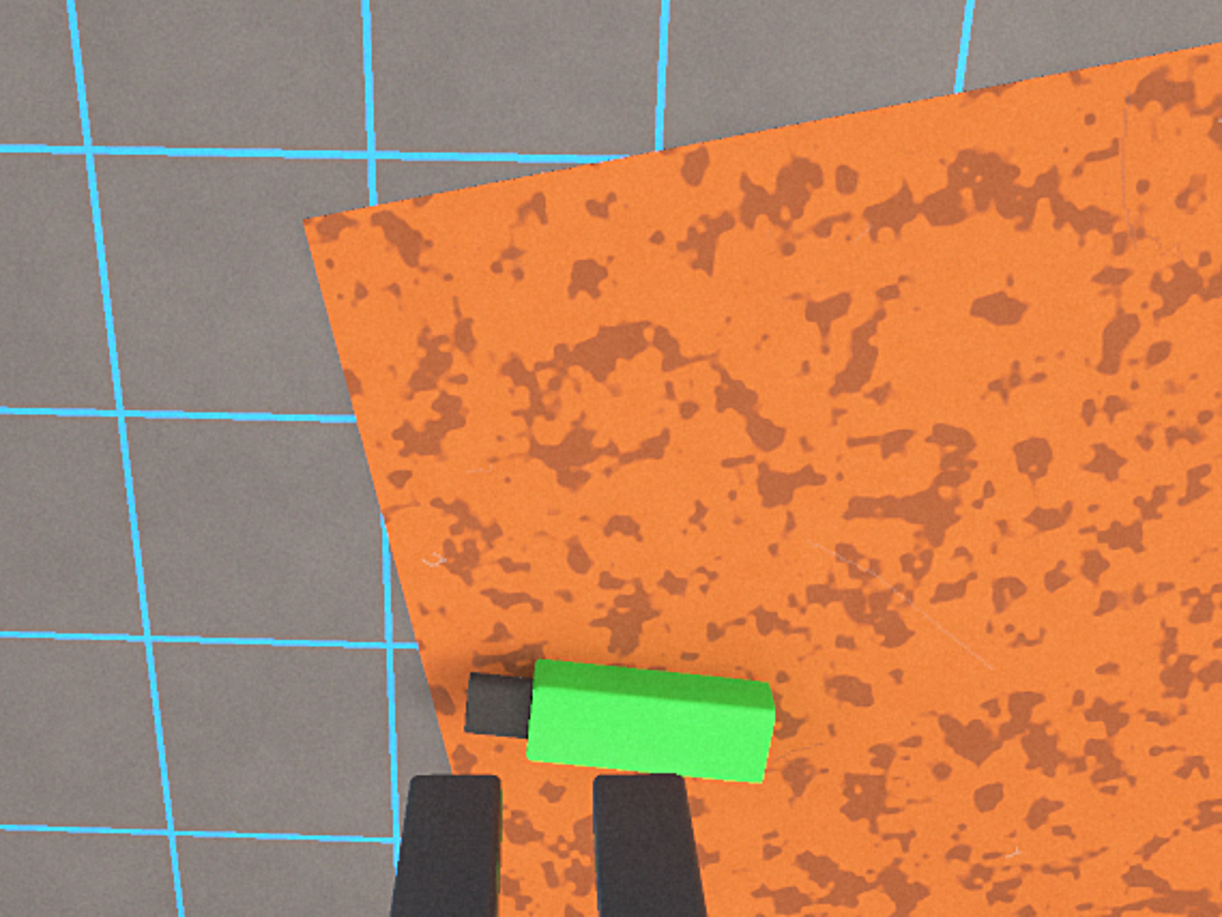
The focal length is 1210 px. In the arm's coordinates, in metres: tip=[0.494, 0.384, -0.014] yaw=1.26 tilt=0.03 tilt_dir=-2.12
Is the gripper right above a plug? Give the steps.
Plug: pixel (630, 718)
Spot straight below the gripper: (557, 528)
Offset right in the picture: about 0.011 m
Offset up in the picture: about -0.028 m
Picture right, in the arm's axes = (cos(yaw), sin(yaw)) = (cos(1.26), sin(1.26)) = (0.306, 0.952)
Picture up, in the arm's axes = (-sin(yaw), cos(yaw)) = (-0.952, 0.306)
Move = offset right * picture right + offset up * picture up = 0.011 * (0.306, 0.952) + (-0.028) * (-0.952, 0.306) = (0.030, 0.002) m
New position = tip + move = (0.494, 0.384) + (0.030, 0.002) = (0.524, 0.386) m
Length of the move = sqrt(0.030^2 + 0.002^2) = 0.030 m
Lined up (within 0.02 m)? 0.030 >= 0.02, so no
